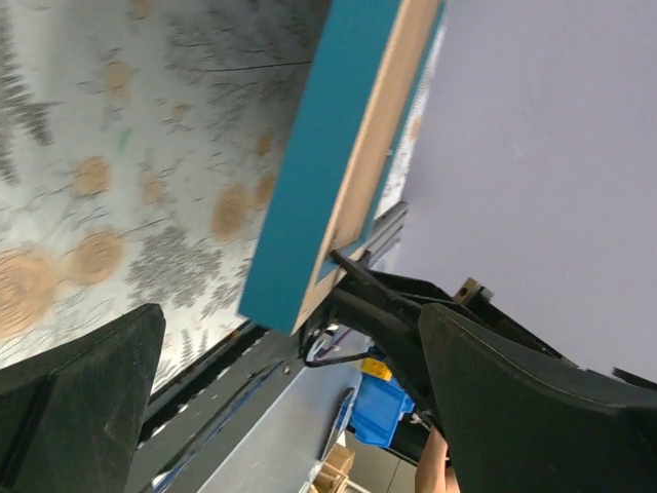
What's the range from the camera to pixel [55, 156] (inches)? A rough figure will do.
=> ~7 inches.
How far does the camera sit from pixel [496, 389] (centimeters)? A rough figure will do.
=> ~9 centimeters.
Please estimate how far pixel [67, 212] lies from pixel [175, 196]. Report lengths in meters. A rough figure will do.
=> ~0.07 meters.
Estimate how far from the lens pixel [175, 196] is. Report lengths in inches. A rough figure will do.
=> ~9 inches.
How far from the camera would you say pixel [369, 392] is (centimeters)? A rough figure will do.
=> ~104 centimeters.
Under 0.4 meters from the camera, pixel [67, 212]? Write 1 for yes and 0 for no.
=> 1
